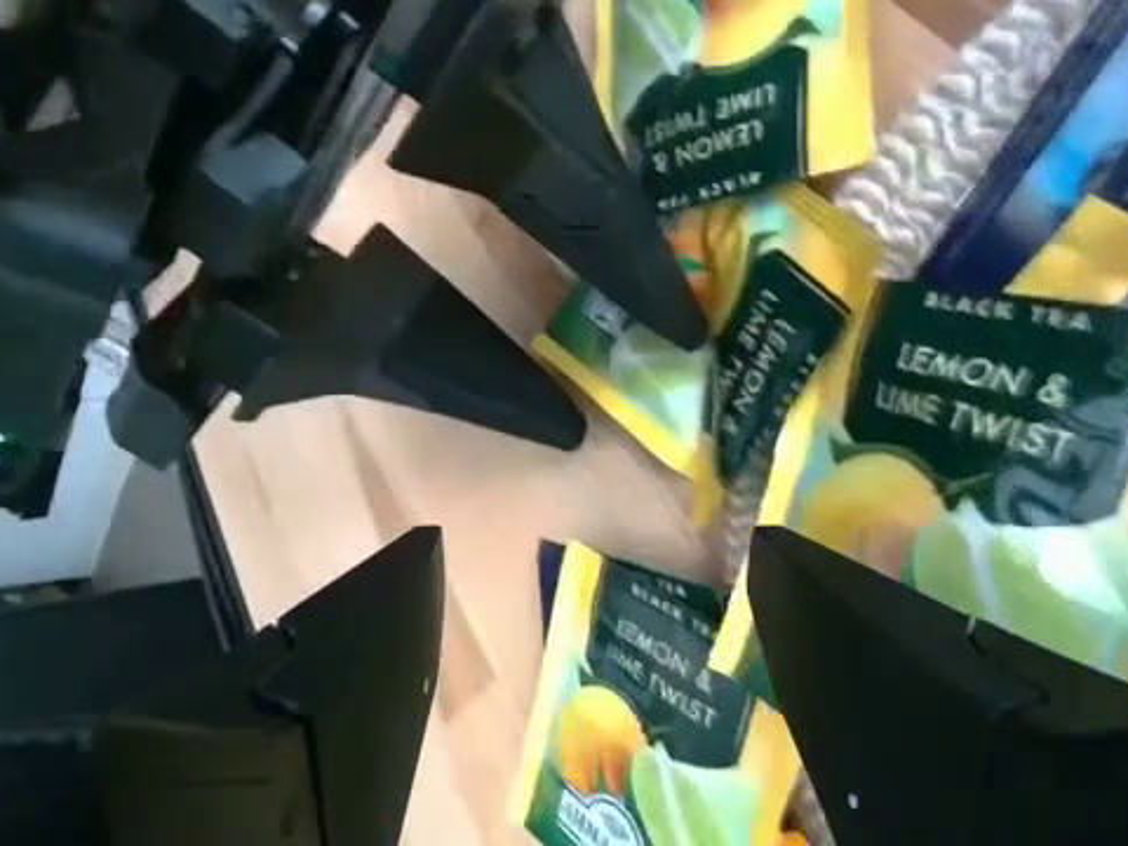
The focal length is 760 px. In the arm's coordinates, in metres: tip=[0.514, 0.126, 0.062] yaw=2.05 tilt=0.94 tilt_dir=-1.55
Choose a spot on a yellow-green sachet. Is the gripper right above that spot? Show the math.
Yellow-green sachet: pixel (630, 692)
Spot straight below the gripper: (800, 526)
Offset right in the image ≈ -0.040 m
Offset up in the image ≈ -0.041 m
Image right, in the arm's axes = (cos(yaw), sin(yaw)) = (cos(2.05), sin(2.05)) = (-0.461, 0.887)
Image up, in the arm's axes = (-sin(yaw), cos(yaw)) = (-0.887, -0.461)
Move = offset right · image right + offset up · image up = -0.040 · (-0.461, 0.887) + (-0.041) · (-0.887, -0.461) = (0.055, -0.017) m
Target = tip + move = (0.514, 0.126) + (0.055, -0.017) = (0.569, 0.109) m
Length of the move = √(0.055² + (-0.017)²) = 0.058 m
Lined up (within 0.02 m)? 0.058 ≥ 0.02, so no
